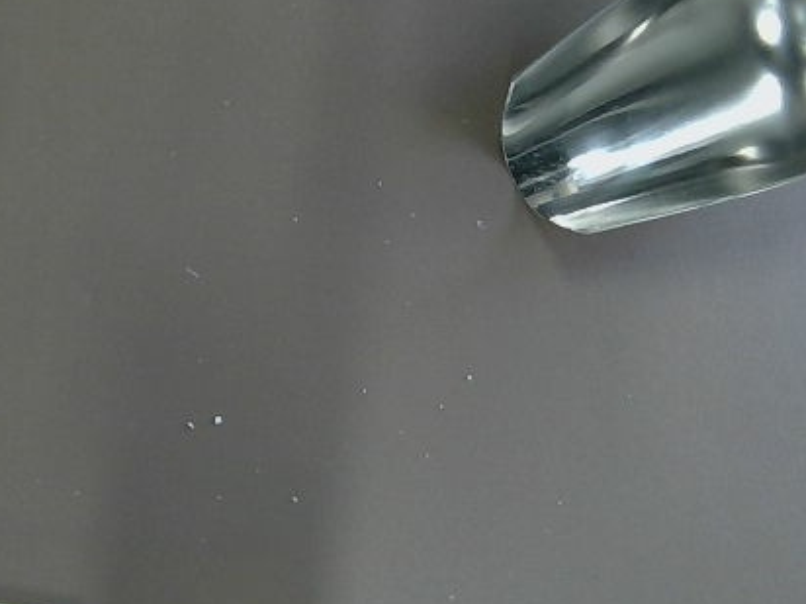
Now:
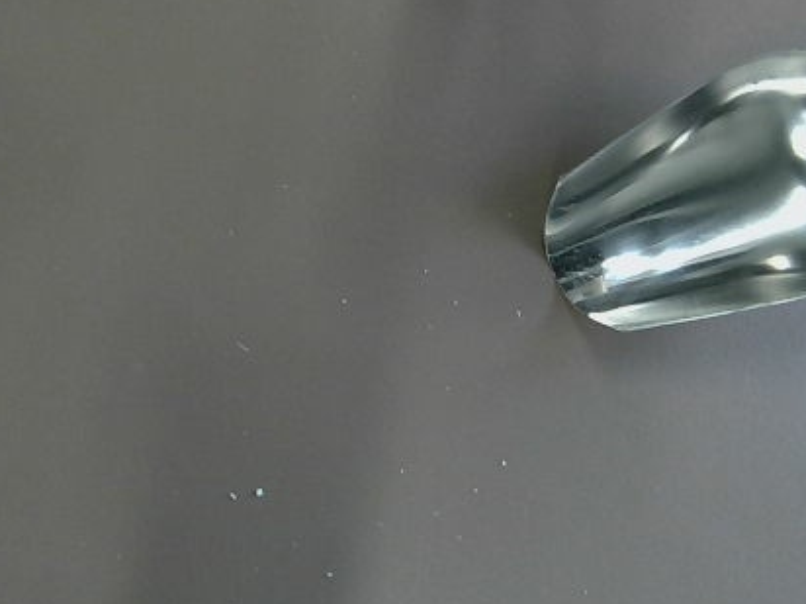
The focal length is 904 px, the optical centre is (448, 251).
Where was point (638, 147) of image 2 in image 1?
[597, 39]
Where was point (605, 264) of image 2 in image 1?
[567, 166]
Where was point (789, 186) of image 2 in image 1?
[756, 73]
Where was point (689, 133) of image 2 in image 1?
[650, 21]
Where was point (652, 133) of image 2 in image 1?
[611, 23]
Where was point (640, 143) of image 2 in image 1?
[599, 35]
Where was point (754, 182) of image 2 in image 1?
[720, 71]
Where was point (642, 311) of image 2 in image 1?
[606, 212]
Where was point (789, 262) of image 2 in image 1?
[758, 153]
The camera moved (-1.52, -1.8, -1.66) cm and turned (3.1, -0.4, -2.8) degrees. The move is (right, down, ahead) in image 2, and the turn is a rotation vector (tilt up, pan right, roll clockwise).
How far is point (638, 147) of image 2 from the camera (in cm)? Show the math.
In image 1: (597, 39)
Lens distortion: small
With the camera's turn undone = (597, 39) rotated by (-3.1, 0.4, 2.8) degrees = (611, 97)
Disparity in y = 97 − 147 = -50 px
Pixels from centre = 97 − 251 = -154 px
Depth = (focal length × move down − pixels from centre × move ahead) ÷ disparity = (904 × (-1.8) − (-154) × (-1.66)) ÷ (-50) = (-1627.2 − 255.64) ÷ (-50) = -1882.84 ÷ (-50) = 37.7 cm
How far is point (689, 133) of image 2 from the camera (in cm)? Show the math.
In image 1: (650, 21)
Lens distortion: small
With the camera's turn undone = (650, 21) rotated by (-3.1, 0.4, 2.8) degrees = (664, 82)
Disparity in y = 82 − 133 = -51 px
Pixels from centre = 82 − 251 = -169 px
Depth = (focal length × move down − pixels from centre × move ahead) ÷ disparity = (904 × (-1.8) − (-169) × (-1.66)) ÷ (-51) = (-1627.2 − 280.54) ÷ (-51) = -1907.74 ÷ (-51) = 37.4 cm
